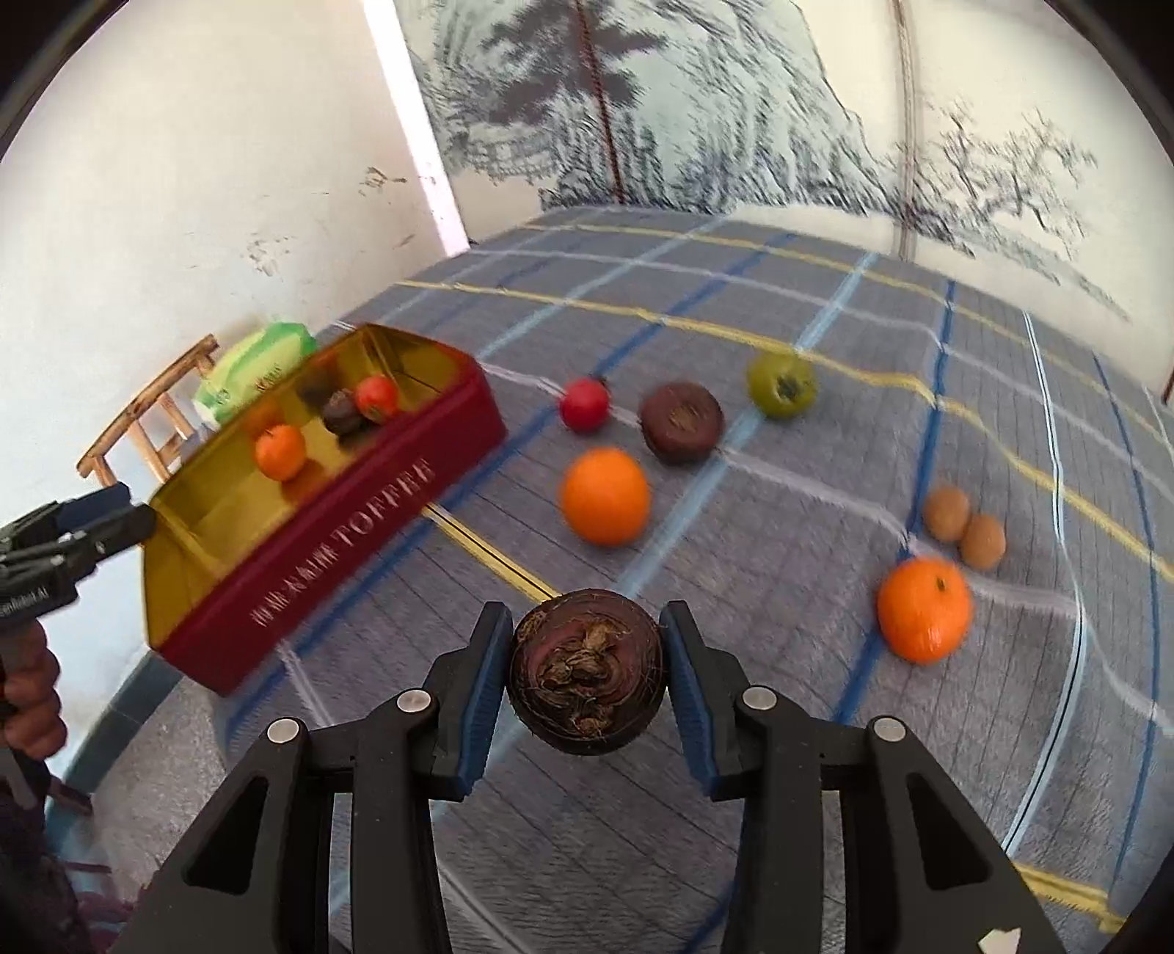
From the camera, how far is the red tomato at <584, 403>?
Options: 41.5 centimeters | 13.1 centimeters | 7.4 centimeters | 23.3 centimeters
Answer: 23.3 centimeters
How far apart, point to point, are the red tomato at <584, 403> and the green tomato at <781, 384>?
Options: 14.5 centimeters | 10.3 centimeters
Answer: 10.3 centimeters
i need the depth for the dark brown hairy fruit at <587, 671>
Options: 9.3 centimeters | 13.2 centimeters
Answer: 9.3 centimeters
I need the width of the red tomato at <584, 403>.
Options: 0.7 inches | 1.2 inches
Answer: 1.2 inches
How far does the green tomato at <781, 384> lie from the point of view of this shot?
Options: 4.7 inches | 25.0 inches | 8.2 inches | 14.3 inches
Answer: 8.2 inches
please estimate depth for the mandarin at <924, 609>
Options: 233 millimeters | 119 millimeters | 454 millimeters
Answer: 119 millimeters
